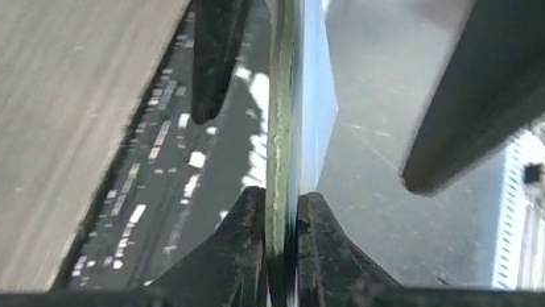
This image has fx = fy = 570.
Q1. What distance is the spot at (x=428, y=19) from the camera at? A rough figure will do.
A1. ~71 cm

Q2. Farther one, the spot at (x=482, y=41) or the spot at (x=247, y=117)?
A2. The spot at (x=247, y=117)

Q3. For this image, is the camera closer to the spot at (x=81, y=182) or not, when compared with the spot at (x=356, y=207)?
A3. Yes

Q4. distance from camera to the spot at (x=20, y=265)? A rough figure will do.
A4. ~38 cm

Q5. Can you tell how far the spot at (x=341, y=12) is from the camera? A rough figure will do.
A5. ~61 cm

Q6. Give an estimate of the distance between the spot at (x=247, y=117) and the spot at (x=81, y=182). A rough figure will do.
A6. ~16 cm

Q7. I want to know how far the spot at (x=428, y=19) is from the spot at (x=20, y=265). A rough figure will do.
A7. ~54 cm

